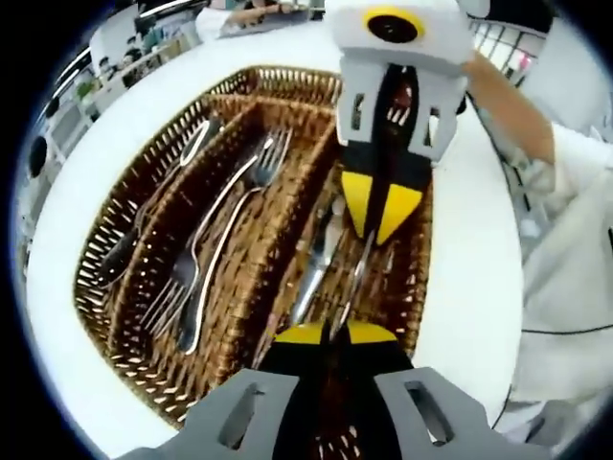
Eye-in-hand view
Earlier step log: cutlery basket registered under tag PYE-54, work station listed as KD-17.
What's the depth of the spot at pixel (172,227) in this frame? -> 11.6 centimeters
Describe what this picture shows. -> Two grippers with yellow and black tips reach into a divided brown wicker basket of metal cutlery on a white table, with a person standing at the right.
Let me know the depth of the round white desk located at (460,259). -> 16.6 centimeters
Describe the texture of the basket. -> The basket has a woven, wicker-like texture made of brown strands.
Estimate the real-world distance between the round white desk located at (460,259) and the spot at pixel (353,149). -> 14.5 centimeters
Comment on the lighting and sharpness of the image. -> Brightly lit, somewhat soft and blurry
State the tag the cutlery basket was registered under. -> The cutlery basket was registered under tag PYE-54.
